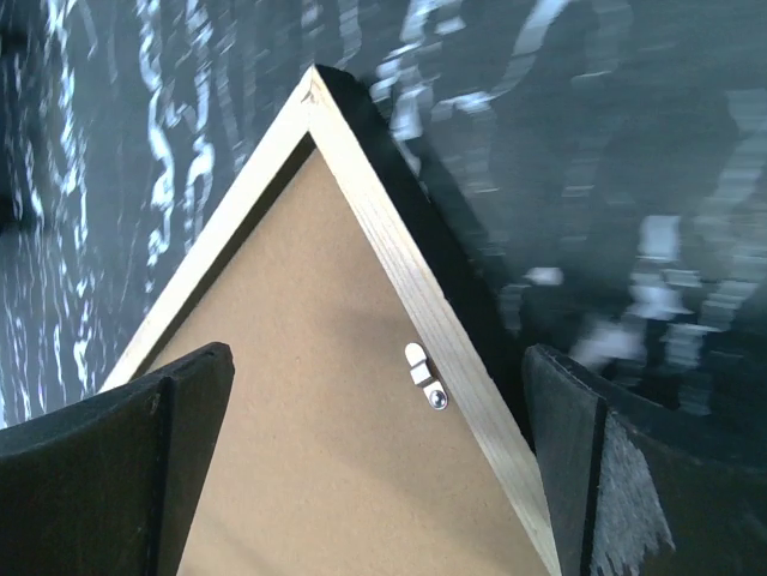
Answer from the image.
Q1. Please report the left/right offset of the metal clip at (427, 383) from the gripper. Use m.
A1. Close to 0.017 m right.

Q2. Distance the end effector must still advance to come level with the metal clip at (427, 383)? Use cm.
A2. 0.6 cm forward.

